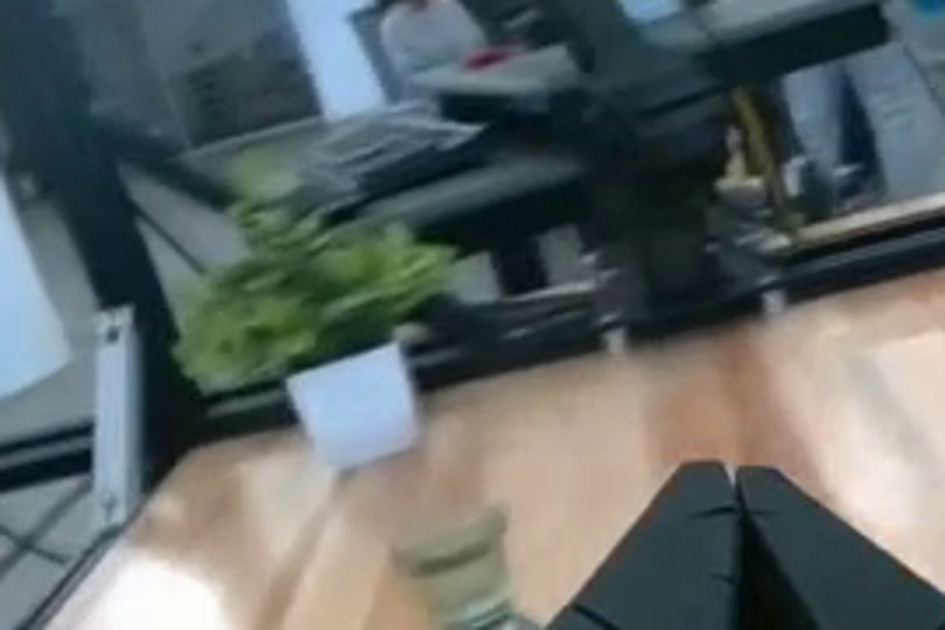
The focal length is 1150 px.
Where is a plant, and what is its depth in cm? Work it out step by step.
Location: (330, 281)
Endpoints: (206, 287), (398, 328)
Apparent size = √((398 − 206)² + (328 − 287)²) = 196 px
Real size ≈ 10.6 cm
Distance from the camera = focal length × real size / apparent size = 1150 × 10.6 / 196 = 62.2 cm
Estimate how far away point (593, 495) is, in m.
0.56
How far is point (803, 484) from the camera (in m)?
0.52
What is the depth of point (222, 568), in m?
0.58
